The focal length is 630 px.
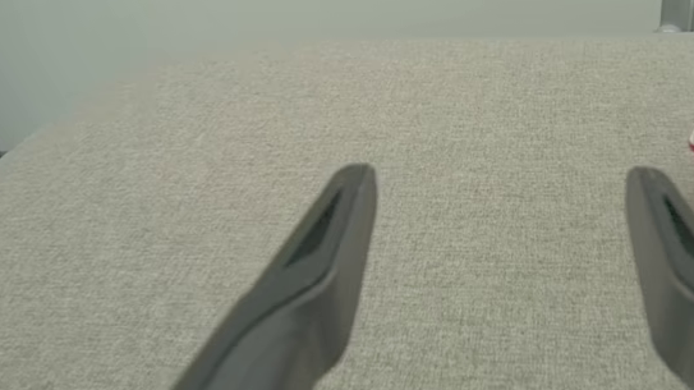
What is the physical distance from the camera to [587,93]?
32.6 centimetres

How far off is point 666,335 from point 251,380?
0.056 metres

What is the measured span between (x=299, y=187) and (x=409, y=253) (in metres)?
0.079

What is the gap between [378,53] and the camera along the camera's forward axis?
0.436 metres

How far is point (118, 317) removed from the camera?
0.904ft

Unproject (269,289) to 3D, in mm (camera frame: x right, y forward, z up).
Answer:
(-10, 84, -12)

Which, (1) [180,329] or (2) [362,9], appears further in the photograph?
(2) [362,9]

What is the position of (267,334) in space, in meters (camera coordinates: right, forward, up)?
(-0.009, 0.078, -0.016)

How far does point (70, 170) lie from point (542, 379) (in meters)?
0.299

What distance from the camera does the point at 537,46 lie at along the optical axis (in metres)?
0.400

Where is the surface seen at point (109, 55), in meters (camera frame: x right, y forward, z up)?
(-0.320, 0.923, 0.194)

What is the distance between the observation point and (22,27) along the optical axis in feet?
3.054

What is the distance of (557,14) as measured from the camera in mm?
700

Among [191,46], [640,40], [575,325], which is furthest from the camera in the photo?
[191,46]

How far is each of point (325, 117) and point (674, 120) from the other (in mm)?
192

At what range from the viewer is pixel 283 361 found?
0.076 m

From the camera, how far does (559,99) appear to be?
32.7 centimetres

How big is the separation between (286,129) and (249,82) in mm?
86

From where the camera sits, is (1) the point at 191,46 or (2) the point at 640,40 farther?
(1) the point at 191,46

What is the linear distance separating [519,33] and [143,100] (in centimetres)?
46.0

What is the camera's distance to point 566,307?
0.218 meters

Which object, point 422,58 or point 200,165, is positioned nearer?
point 200,165

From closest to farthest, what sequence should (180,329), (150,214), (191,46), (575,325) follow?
1. (575,325)
2. (180,329)
3. (150,214)
4. (191,46)
